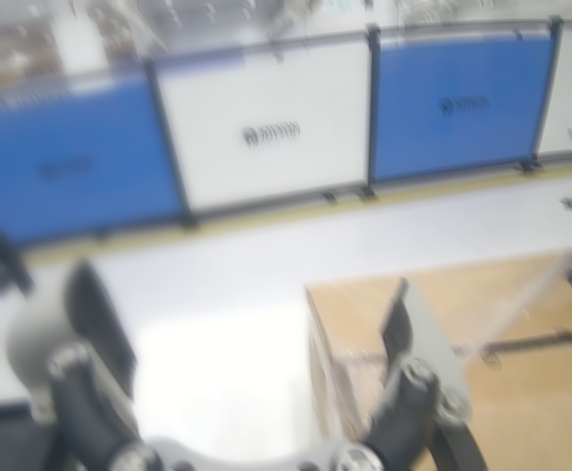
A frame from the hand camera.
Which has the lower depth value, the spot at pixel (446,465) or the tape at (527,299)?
spot at pixel (446,465)

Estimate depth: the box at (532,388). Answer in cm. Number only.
18.0

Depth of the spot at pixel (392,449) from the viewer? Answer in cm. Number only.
6.3

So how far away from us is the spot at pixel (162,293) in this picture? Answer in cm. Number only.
161.1

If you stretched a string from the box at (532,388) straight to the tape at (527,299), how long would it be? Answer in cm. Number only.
10.0

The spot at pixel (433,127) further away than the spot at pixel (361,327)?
yes

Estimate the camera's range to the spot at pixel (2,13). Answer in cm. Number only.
301.2

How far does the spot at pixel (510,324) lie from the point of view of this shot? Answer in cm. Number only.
23.7

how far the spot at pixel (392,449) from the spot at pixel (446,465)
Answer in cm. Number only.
2.3

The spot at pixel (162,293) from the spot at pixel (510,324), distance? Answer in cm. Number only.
163.9

